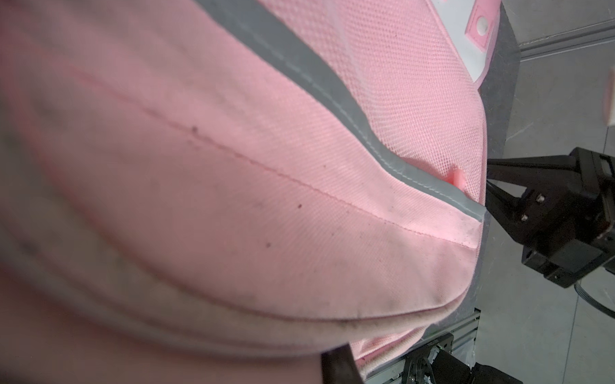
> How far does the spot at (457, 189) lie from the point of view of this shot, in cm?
13
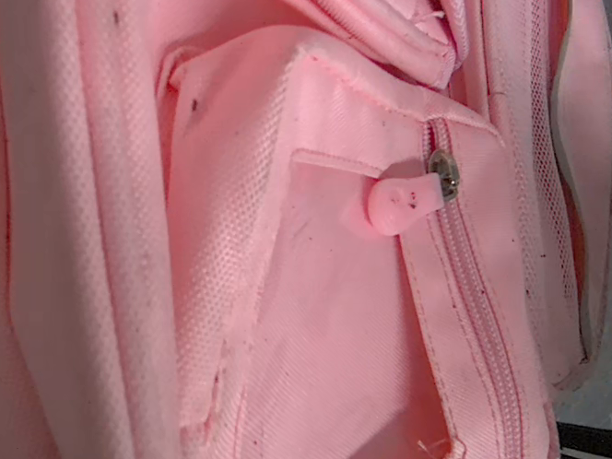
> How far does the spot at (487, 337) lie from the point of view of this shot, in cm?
25
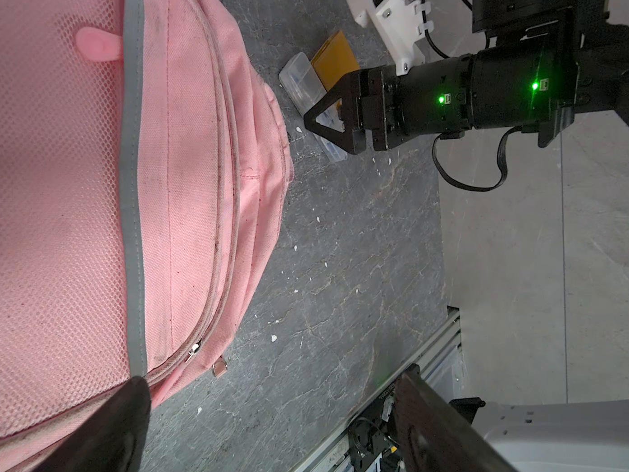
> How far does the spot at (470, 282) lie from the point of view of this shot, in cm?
71
